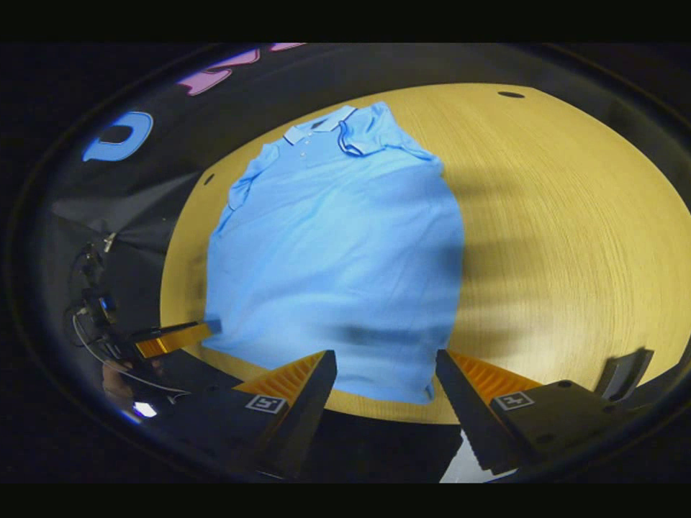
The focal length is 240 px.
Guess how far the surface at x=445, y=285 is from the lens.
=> 19.4 centimetres
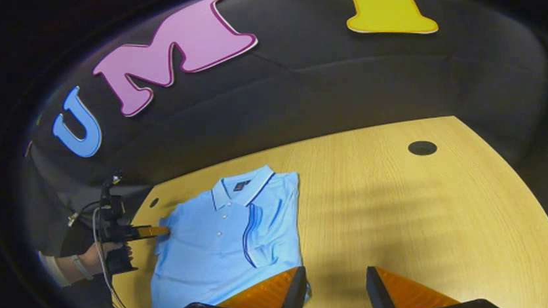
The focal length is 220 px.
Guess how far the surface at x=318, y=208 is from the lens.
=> 34.6 centimetres
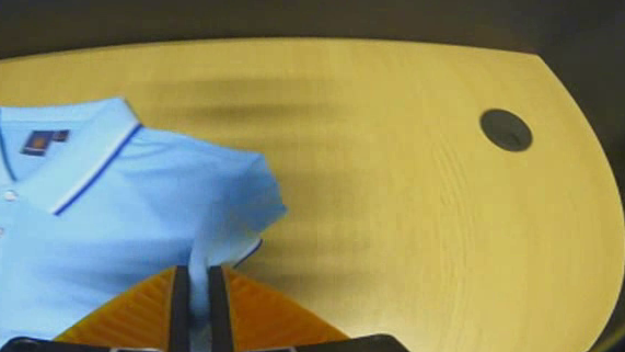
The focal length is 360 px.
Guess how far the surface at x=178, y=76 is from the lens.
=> 30.5 centimetres
